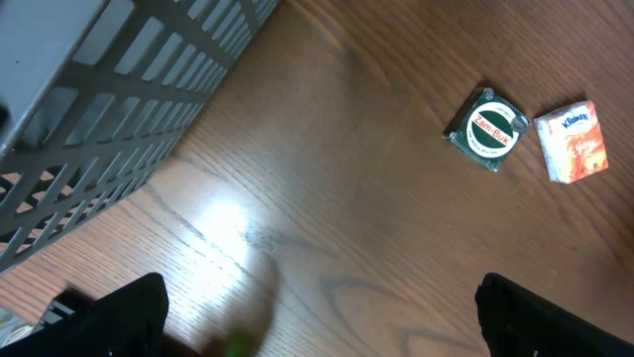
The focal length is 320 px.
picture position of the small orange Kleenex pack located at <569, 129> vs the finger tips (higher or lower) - Higher
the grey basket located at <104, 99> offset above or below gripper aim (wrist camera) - Up by 4.2 cm
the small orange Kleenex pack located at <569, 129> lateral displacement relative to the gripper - Right by 25.2 cm
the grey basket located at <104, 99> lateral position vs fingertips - Left by 9.4 cm
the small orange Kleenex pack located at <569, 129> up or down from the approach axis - Down
